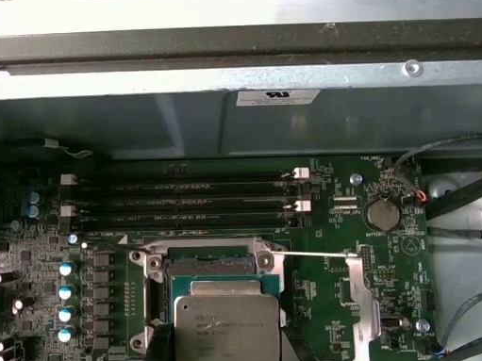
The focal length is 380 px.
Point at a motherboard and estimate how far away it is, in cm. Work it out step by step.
Pixel: (114, 251)
Opposite edges: (0, 288), (431, 273)
Size in the image = sqrt((431 - 0)^2 + (288 - 273)^2) = 431 px
Actual size ≈ 28.2 cm
Depth = focal length * actual size / size in the image = 380 * 28.2 / 431 = 24.9 cm
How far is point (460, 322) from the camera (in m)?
0.246
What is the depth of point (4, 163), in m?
0.248
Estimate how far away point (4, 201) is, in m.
0.252
